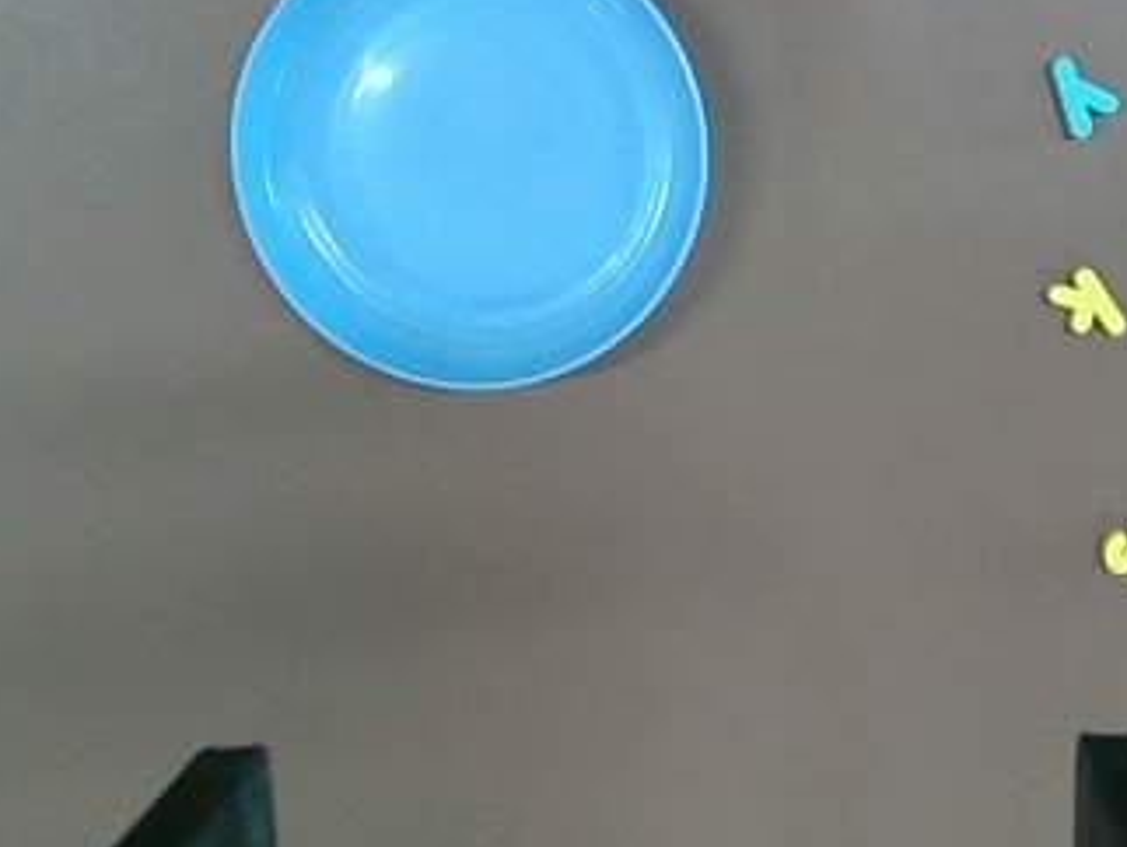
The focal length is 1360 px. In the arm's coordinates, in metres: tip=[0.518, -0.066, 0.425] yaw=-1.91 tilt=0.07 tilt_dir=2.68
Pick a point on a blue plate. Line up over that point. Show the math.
Blue plate: at (470, 131)
Going straight down, the gripper lands at: (752, 242)
Offset right in the image: about -0.119 m
Offset up in the image: about 0.050 m
Image right, in the arm's axes = (cos(yaw), sin(yaw)) = (cos(-1.91), sin(-1.91)) = (-0.333, -0.943)
Image up, in the arm's axes = (-sin(yaw), cos(yaw)) = (0.943, -0.333)
Move = offset right * image right + offset up * image up = -0.119 * (-0.333, -0.943) + 0.050 * (0.943, -0.333) = (0.087, 0.096) m
Goal = tip + move = (0.518, -0.066) + (0.087, 0.096) = (0.605, 0.030) m
Distance to move = sqrt(0.087^2 + 0.096^2) = 0.130 m
Lined up already (within 0.02 m)? 0.130 >= 0.02, so no
